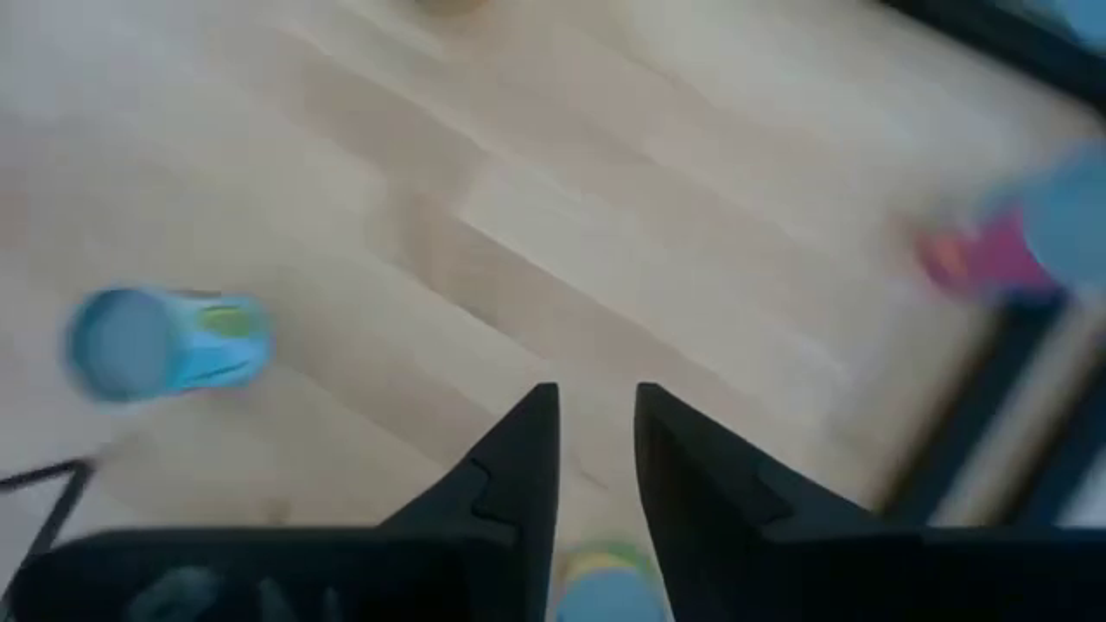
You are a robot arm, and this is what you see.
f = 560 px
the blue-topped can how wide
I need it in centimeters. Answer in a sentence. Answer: I'd say 5.5 cm.
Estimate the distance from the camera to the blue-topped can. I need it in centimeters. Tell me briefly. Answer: About 29.2 cm from the camera.
